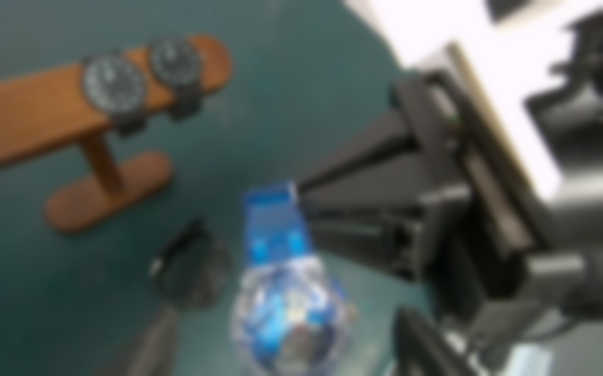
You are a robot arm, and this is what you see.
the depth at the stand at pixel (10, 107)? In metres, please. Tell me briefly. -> The stand at pixel (10, 107) sits 0.163 m from the camera.
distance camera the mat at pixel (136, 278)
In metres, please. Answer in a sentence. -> The mat at pixel (136, 278) has a depth from the camera of 0.284 m.
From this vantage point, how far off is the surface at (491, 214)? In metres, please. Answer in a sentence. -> The z-distance from the camera to the surface at (491, 214) is 0.098 m.
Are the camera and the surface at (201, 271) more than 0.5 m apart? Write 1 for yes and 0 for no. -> 0
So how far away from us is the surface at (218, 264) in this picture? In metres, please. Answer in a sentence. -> From where the picture was taken, the surface at (218, 264) is about 0.268 m away.
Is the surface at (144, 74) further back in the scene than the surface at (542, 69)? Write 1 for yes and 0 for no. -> 1
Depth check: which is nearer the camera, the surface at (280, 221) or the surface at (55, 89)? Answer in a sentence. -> Between the surface at (280, 221) and the surface at (55, 89), the one more in the foreground is the surface at (280, 221).
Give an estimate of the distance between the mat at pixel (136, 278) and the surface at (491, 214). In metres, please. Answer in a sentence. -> The real-world distance between the mat at pixel (136, 278) and the surface at (491, 214) is approximately 0.300 m.
